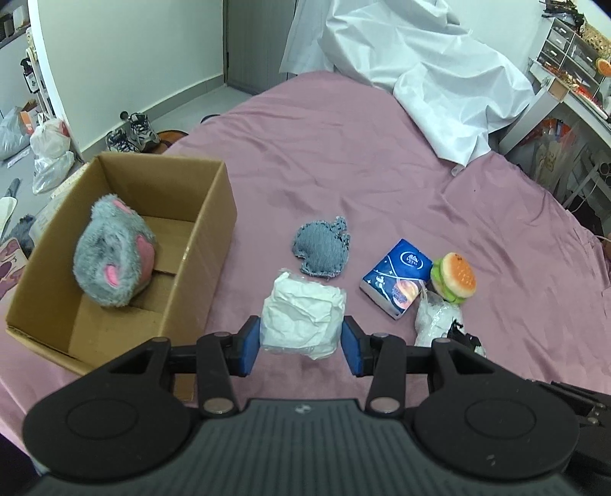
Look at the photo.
> If I'm looking through this camera, how far away is pixel (215, 58) (cm)? Digits only.
126.4
> If I'm looking through this camera, how far away is pixel (479, 458) (cm)? Digits only.
3.7
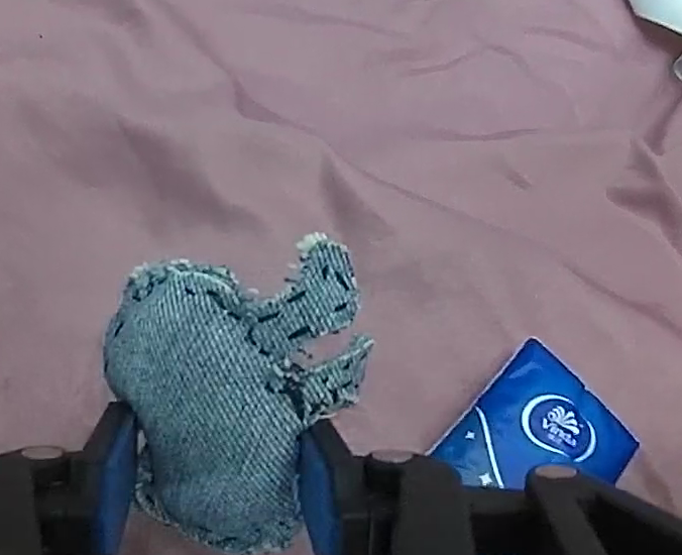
> If I'm looking through this camera, how far away is pixel (565, 454) (cm)? Digits only.
21.1
> If I'm looking through this camera, how far away is pixel (542, 52) (cm)? Digits only.
32.7
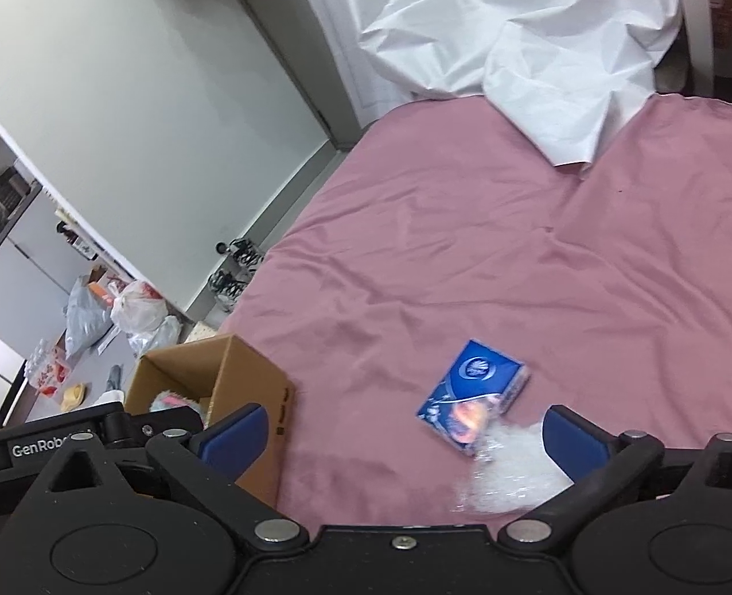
> If I'm looking through this camera, how far away is pixel (448, 366) (cm)? Digits only.
33.5
> If I'm looking through this camera, how far away is pixel (420, 417) (cm)? Digits only.
30.6
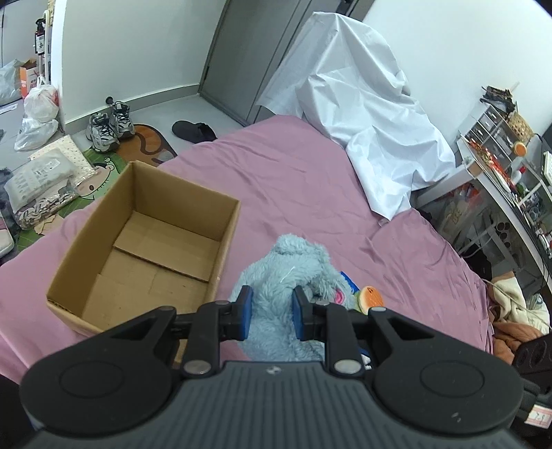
> If I'm looking through this camera, how far away is pixel (224, 132) (cm)? Digits only.
134.6
> If I'm looking through this camera, how far away is pixel (219, 49) (cm)? Digits only.
126.7
